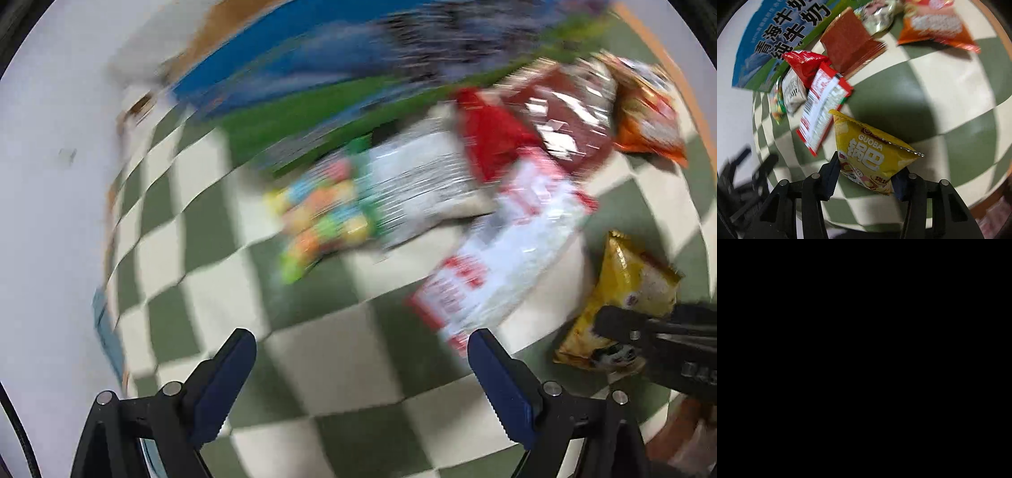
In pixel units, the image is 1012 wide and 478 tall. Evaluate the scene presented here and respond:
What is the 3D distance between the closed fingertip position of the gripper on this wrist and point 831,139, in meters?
0.048

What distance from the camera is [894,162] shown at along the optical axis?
7.6 cm

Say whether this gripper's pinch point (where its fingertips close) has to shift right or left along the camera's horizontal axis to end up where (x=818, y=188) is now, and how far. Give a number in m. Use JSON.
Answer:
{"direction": "left", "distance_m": 0.031}

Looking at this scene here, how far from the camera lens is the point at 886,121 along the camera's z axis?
11.2cm

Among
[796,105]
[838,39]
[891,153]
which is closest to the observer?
[891,153]

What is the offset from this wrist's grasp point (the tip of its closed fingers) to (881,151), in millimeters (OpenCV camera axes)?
(12, -17, -50)

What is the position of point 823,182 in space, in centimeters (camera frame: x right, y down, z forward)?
(-2.7, 4.0, 6.9)

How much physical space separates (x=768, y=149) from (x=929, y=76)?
0.383 meters

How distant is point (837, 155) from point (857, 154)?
0.022 meters

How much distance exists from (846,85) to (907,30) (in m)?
0.091

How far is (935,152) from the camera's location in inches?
3.64

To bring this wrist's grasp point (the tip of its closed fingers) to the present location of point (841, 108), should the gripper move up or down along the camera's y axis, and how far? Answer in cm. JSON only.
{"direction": "up", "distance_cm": 5.4}

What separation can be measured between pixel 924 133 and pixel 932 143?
0.042 feet

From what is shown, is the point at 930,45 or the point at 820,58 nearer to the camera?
the point at 930,45

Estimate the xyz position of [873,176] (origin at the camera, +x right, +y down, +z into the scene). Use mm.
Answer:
(8, 42, 85)

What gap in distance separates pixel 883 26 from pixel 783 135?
25.6 cm

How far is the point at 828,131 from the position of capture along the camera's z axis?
0.146 metres

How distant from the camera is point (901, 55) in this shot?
0.326 ft

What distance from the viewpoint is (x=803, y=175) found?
182mm

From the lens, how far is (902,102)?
105 mm

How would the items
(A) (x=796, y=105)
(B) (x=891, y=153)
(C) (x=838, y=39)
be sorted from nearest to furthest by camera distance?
(B) (x=891, y=153)
(C) (x=838, y=39)
(A) (x=796, y=105)

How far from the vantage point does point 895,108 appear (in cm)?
10.8

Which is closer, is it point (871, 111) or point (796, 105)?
point (871, 111)

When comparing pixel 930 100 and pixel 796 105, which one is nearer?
pixel 930 100

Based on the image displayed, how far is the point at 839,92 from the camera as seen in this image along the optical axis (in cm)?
12.6

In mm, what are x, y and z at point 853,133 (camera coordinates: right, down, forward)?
(-8, 7, 87)

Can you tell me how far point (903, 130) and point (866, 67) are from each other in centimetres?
7.8
